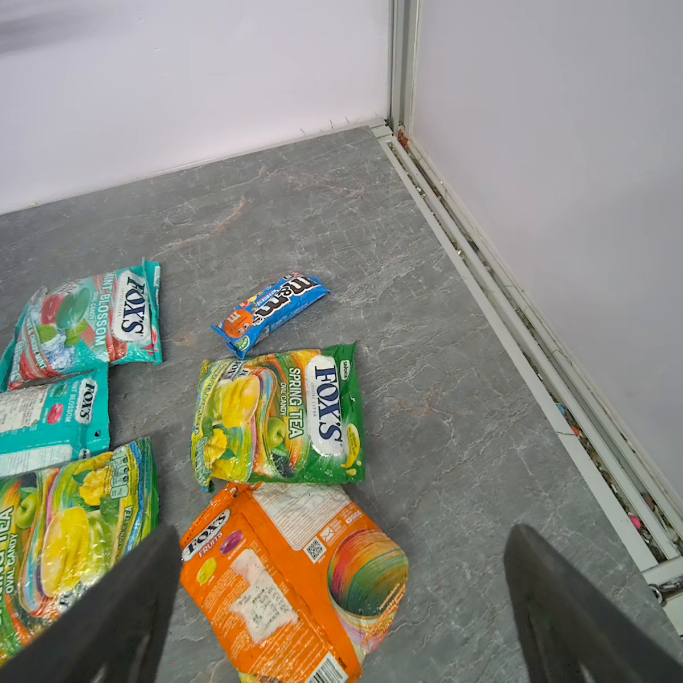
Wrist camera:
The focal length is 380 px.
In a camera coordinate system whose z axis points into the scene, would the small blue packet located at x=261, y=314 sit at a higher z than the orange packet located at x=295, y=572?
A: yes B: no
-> A
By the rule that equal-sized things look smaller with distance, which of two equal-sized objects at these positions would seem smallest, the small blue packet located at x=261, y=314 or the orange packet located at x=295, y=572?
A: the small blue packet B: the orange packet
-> A
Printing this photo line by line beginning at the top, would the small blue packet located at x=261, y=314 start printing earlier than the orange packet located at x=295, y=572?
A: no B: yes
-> B
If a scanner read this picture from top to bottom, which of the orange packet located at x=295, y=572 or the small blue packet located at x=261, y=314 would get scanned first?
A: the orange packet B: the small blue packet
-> B
